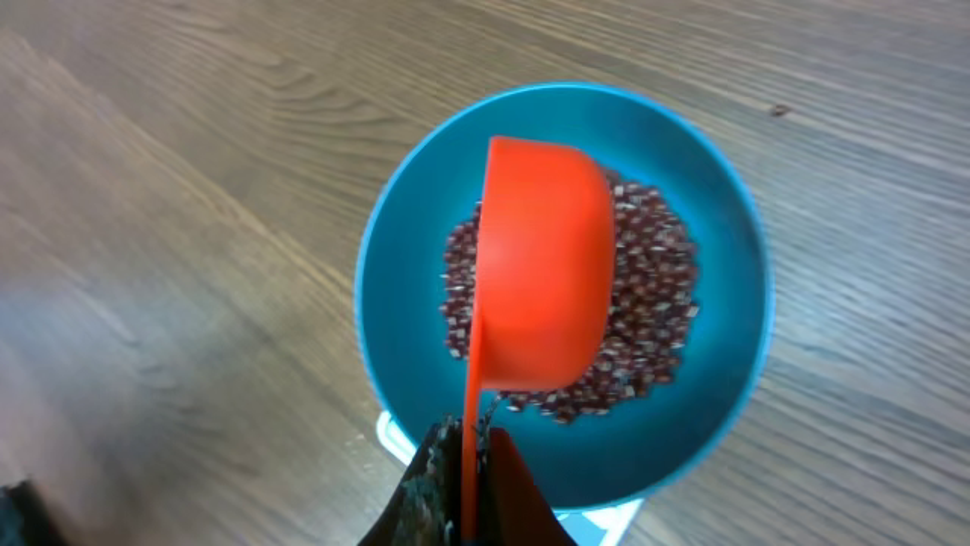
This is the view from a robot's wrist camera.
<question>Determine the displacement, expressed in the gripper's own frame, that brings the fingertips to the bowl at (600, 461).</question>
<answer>Right by 5.0 cm, down by 8.7 cm, forward by 8.2 cm</answer>
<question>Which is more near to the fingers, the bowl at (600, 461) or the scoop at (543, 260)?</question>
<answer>The scoop</answer>
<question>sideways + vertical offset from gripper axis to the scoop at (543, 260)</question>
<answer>Right by 1.2 cm, up by 3.3 cm</answer>
